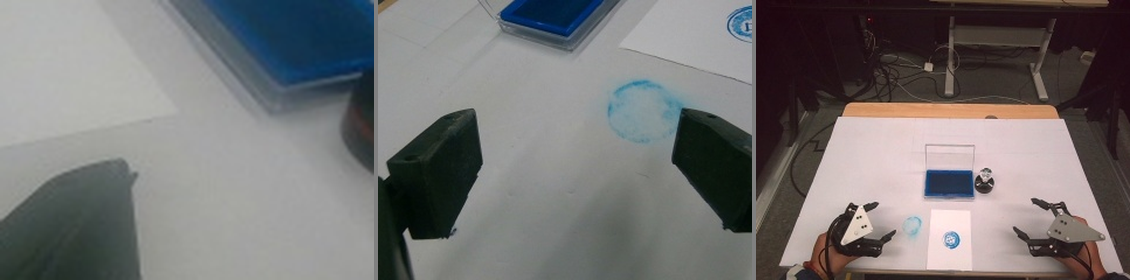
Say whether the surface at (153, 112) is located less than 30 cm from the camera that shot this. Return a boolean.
true

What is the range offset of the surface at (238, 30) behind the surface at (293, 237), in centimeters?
Something like 6.0 cm.

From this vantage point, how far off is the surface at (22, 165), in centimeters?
Maybe 20.3 cm.

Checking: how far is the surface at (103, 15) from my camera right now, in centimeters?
The camera is 27.2 cm from the surface at (103, 15).

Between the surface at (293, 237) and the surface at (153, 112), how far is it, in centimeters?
Estimated: 6.9 cm.

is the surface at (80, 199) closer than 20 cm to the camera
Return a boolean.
true

